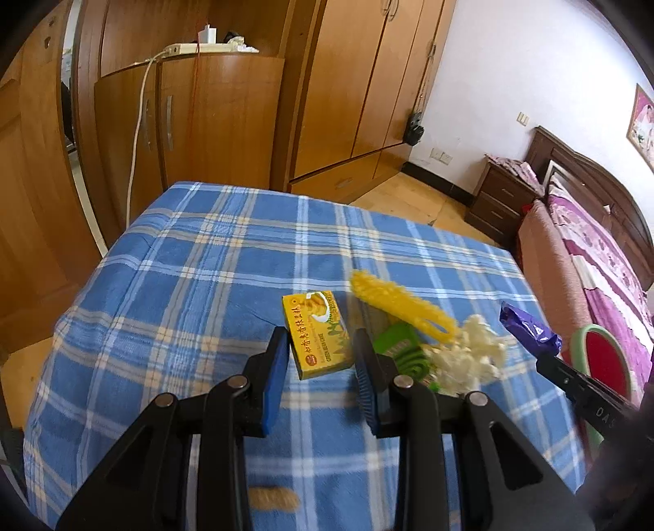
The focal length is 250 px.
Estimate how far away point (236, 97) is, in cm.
51.2
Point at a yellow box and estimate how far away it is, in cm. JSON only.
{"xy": [318, 333], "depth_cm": 11.4}
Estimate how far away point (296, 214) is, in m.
0.299
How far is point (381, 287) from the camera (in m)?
0.169
